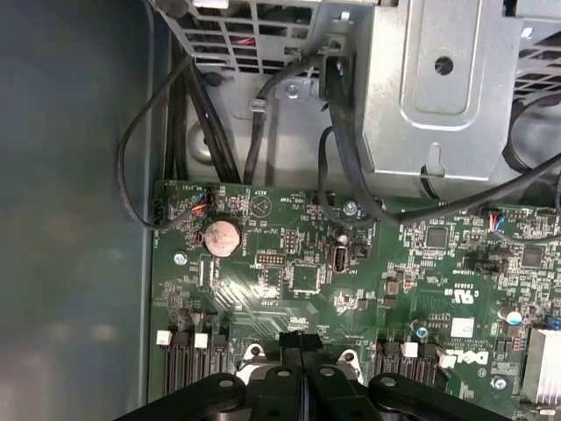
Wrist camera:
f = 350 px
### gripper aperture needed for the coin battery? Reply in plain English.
The coin battery: about 2.0 centimetres.

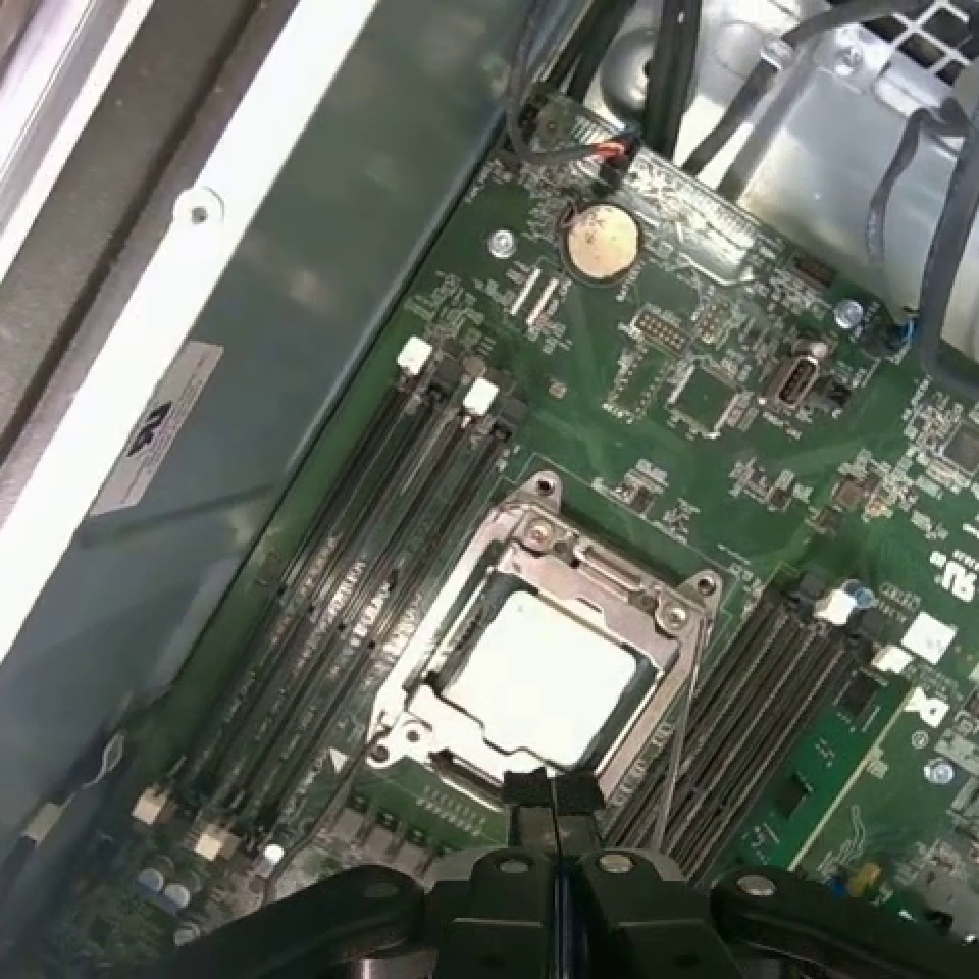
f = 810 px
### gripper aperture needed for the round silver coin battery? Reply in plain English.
The round silver coin battery: about 2.1 centimetres.

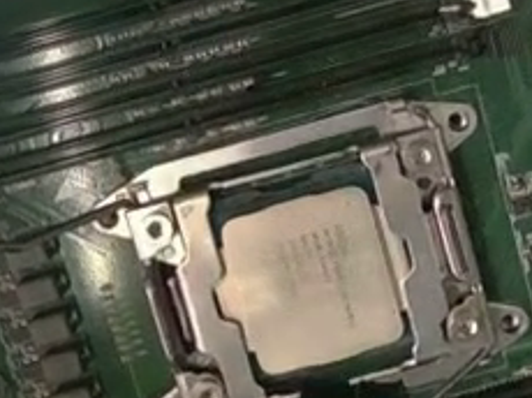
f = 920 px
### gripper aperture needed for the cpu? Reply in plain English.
The cpu: about 4.6 centimetres.

